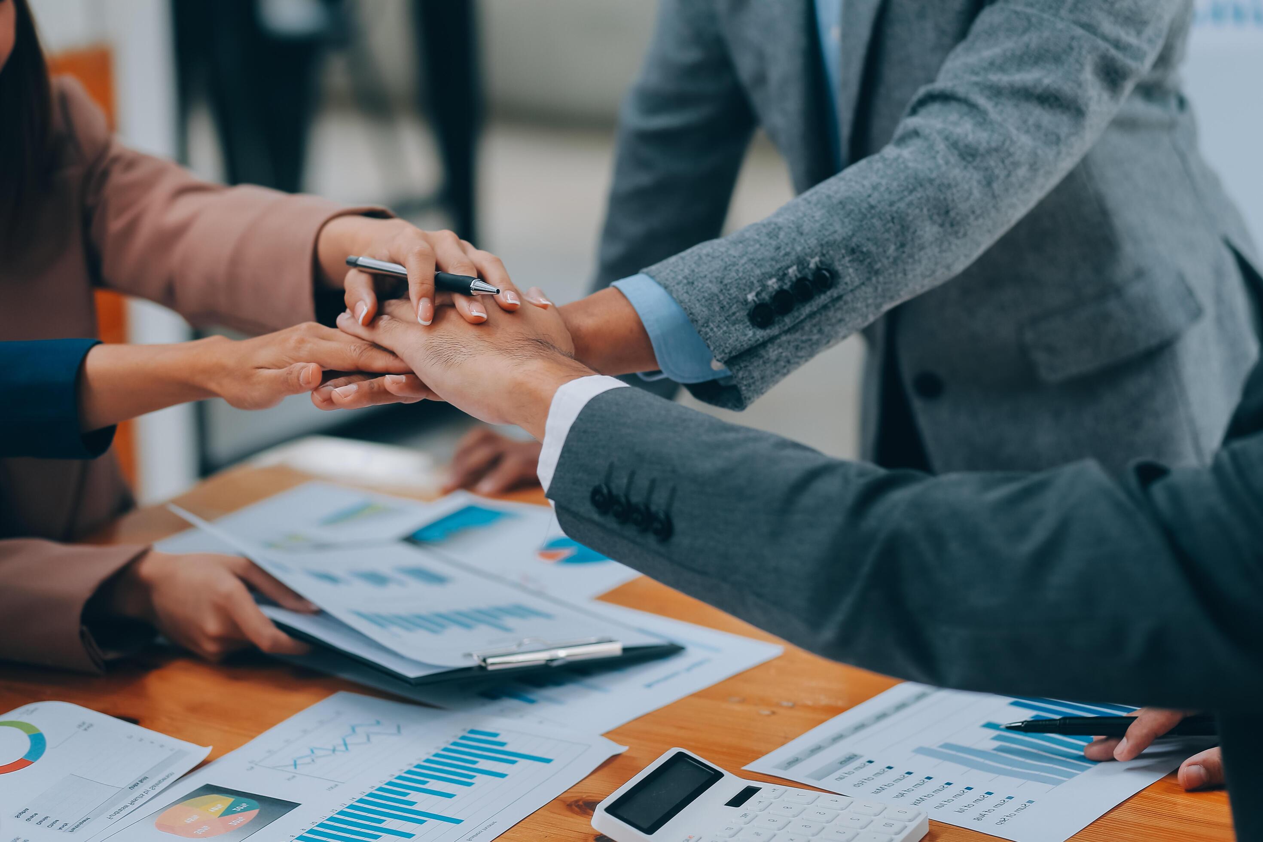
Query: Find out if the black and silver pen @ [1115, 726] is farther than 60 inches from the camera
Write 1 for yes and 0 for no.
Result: 0
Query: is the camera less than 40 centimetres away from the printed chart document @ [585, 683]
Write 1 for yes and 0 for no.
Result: 0
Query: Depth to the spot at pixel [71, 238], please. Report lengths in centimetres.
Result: 119 centimetres.
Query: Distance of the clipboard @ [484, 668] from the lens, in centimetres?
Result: 97 centimetres.
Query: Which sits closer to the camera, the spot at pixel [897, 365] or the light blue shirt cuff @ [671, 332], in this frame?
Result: The light blue shirt cuff @ [671, 332].
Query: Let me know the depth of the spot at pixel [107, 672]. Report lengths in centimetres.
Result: 102 centimetres.
